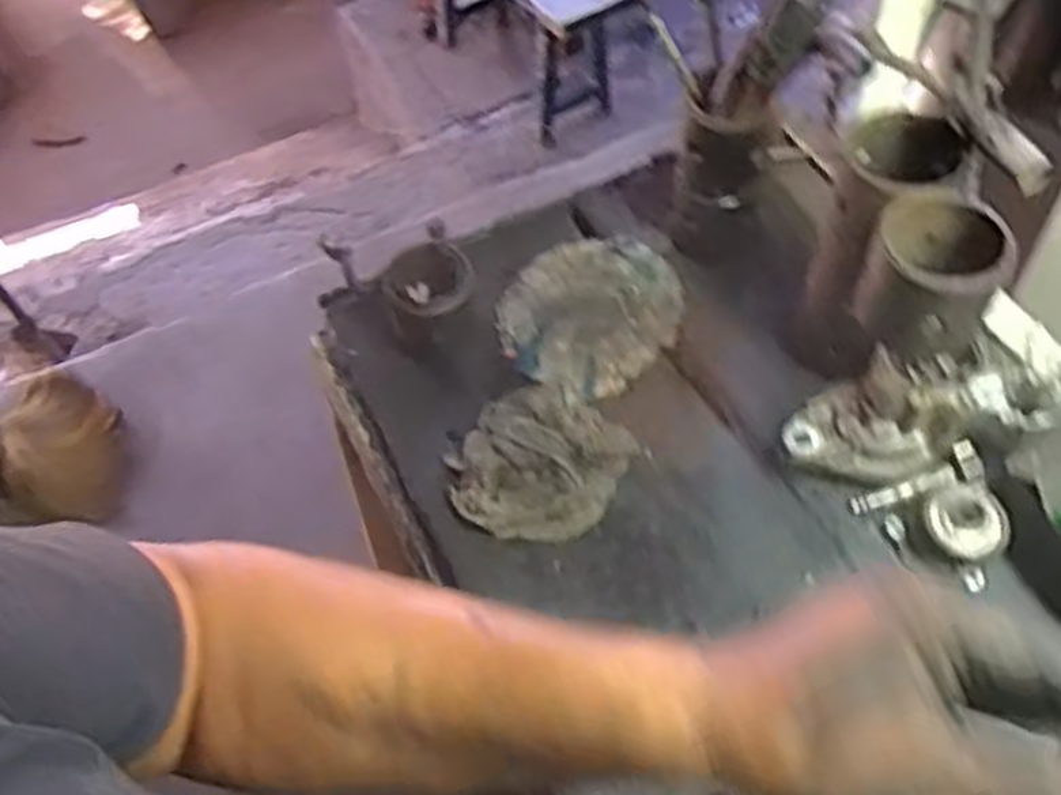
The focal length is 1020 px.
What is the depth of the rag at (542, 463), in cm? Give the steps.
Edge pixels: (468, 432), (606, 513)
Physical size ≈ 13.9 cm
Size in the image = √((606 − 468)² + (513 − 432)²) = 160 px
Distance from the camera = focal length × physical size / size in the image = 1020 × 13.9 / 160 = 88.6 cm
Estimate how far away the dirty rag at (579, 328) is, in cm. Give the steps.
Edge pixels: (495, 315), (683, 315)
Physical size ≈ 18.2 cm
Size in the image = 683 − 495 = 188 px
Distance from the camera = focal length × physical size / size in the image = 1020 × 18.2 / 188 = 98.7 cm
